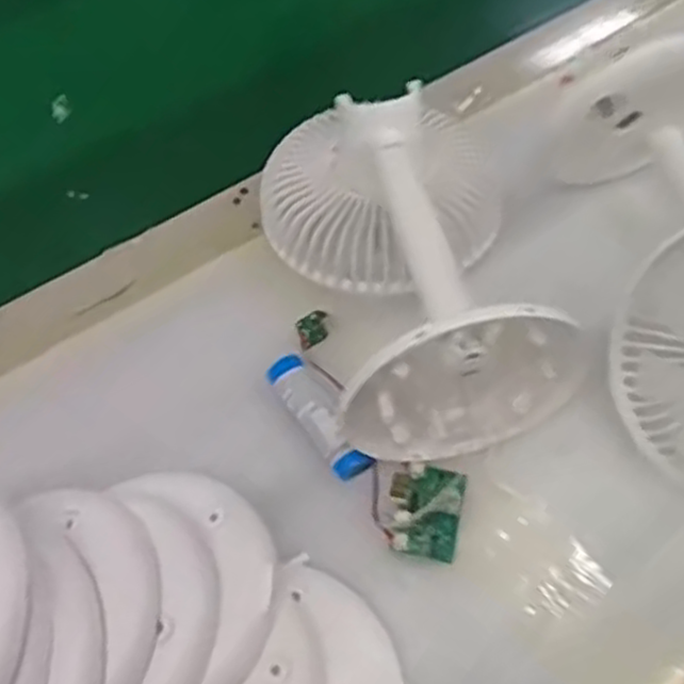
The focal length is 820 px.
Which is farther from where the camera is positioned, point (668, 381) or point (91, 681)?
point (668, 381)

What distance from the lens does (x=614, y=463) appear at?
39.1cm

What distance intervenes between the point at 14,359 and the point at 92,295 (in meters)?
0.051

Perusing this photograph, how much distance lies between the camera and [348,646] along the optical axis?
349 mm

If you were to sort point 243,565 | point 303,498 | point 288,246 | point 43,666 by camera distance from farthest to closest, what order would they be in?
point 288,246 > point 303,498 > point 243,565 > point 43,666

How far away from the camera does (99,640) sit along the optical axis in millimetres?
303

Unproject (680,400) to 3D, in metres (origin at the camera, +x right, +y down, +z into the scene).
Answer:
(0.164, 0.028, 0.396)

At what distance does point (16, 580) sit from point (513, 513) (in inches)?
8.57

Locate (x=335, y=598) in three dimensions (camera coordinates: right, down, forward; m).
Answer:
(-0.003, 0.110, 0.358)

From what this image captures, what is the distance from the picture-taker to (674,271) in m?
0.389

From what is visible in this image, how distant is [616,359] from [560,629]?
0.427ft

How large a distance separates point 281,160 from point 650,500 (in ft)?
0.858

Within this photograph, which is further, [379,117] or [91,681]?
[379,117]

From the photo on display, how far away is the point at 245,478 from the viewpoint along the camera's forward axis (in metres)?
0.392

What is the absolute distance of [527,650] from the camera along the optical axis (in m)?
0.369

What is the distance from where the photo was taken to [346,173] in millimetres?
414

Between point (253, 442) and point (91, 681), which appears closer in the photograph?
point (91, 681)

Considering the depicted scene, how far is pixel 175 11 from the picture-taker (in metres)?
0.664

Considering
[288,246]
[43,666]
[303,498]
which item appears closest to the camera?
[43,666]

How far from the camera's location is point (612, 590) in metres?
0.375

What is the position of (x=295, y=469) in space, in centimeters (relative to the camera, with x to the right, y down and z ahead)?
(-2.2, 6.0, 39.4)

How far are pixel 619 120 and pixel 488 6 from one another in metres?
0.251

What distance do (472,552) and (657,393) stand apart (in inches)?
4.70
